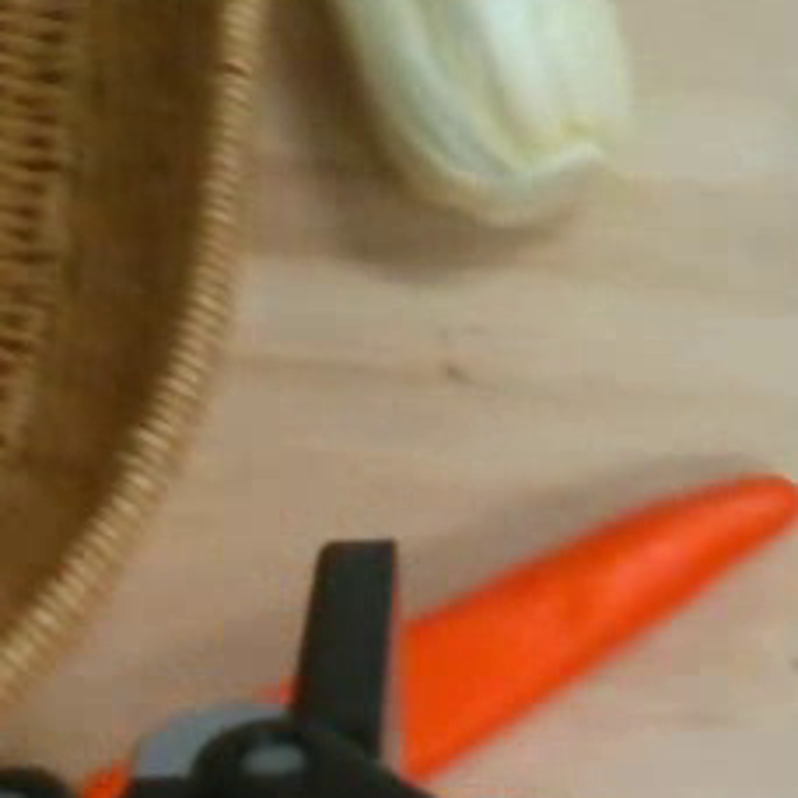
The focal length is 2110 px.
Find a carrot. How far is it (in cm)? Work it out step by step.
Position in the image: (509, 645)
Opposite edges: (550, 551), (616, 650)
Size in pixels = sqrt((616 - 550)**2 + (650 - 551)**2) = 119 px
Actual size ~ 2.3 cm
Depth = focal length * actual size / size in pixels = 2110 * 2.3 / 119 = 40.8 cm
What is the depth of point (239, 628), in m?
0.442
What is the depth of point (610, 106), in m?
0.446
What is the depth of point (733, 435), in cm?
45.7
